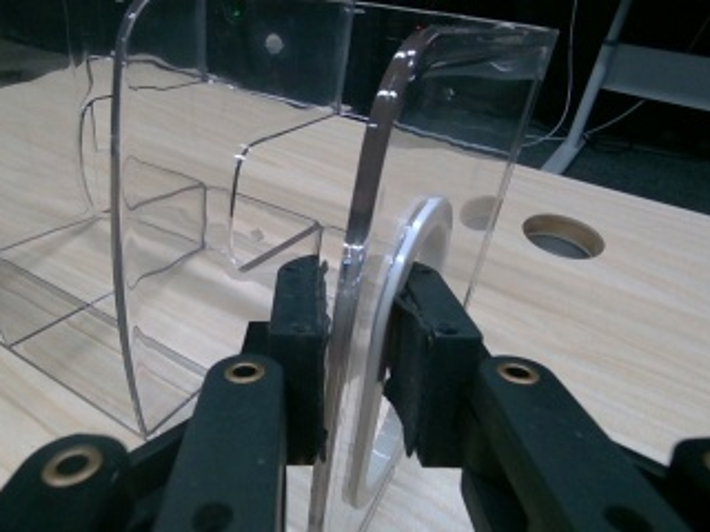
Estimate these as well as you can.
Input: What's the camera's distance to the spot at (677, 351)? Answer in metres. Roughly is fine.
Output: 0.25
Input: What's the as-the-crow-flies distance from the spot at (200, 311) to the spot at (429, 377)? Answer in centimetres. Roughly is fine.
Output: 20
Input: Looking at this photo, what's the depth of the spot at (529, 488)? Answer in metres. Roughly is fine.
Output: 0.05
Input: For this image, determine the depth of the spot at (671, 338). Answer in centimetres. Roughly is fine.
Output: 26
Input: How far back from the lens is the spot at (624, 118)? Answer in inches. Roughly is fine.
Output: 76
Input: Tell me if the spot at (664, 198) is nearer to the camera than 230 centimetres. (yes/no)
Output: Yes
